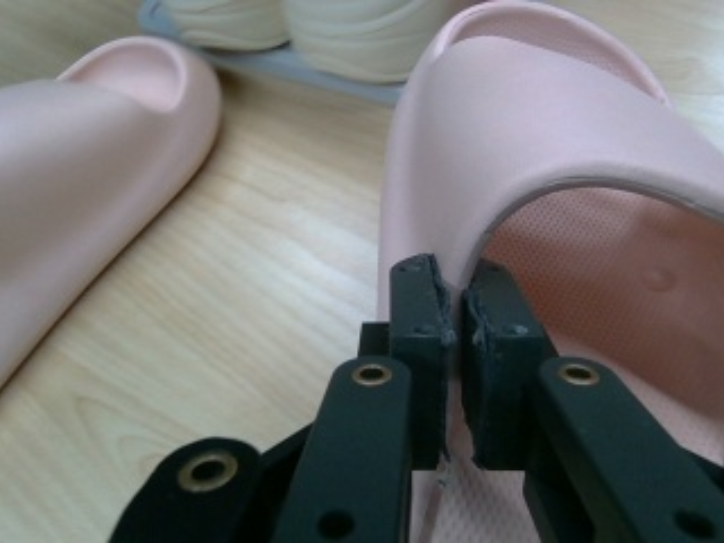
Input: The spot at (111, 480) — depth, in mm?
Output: 209mm
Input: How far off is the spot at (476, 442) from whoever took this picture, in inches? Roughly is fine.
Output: 3in
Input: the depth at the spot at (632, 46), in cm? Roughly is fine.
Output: 25cm
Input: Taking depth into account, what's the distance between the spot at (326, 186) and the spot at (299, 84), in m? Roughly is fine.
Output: 0.08m
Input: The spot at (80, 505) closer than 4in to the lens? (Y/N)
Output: N
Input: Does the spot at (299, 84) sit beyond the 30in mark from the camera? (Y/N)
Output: N
